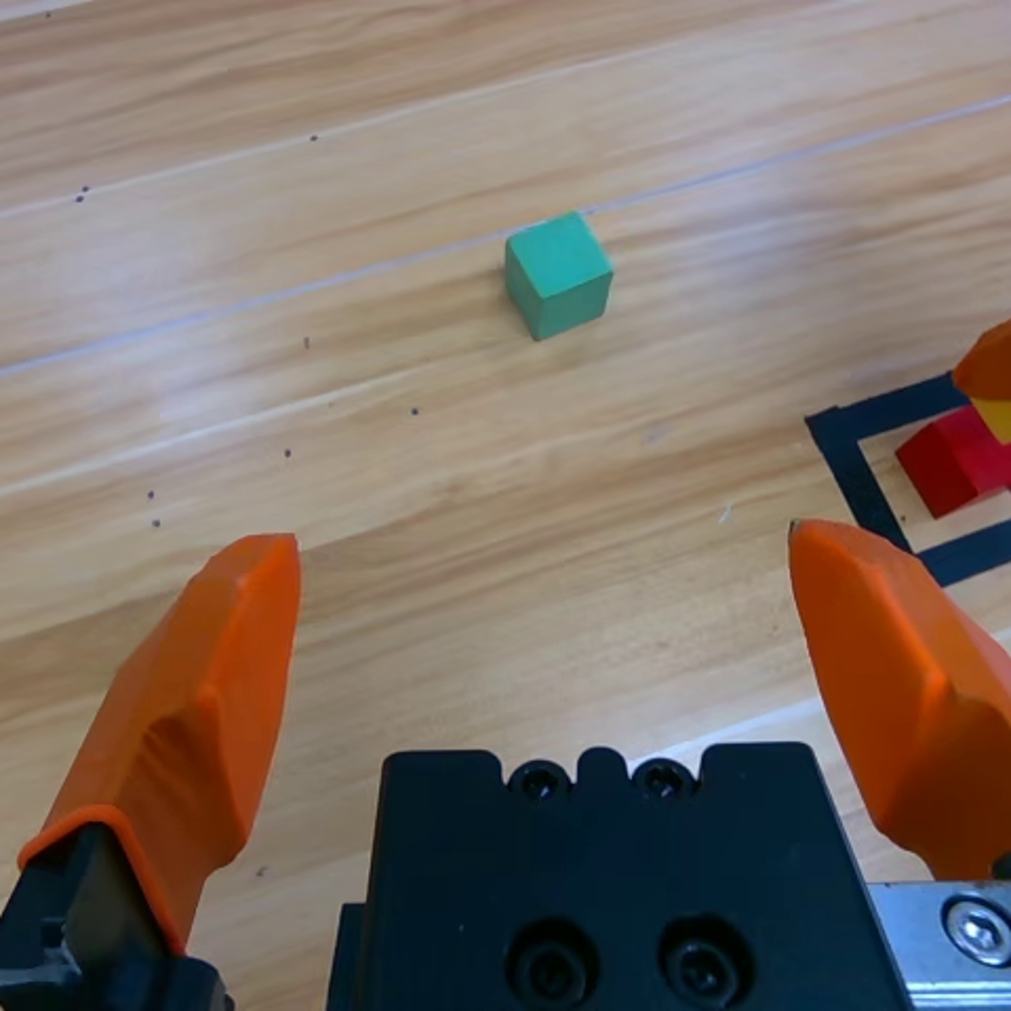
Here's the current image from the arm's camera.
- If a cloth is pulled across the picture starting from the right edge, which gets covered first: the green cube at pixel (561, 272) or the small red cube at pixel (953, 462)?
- the small red cube
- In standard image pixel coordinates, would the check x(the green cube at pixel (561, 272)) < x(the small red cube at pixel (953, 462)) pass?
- yes
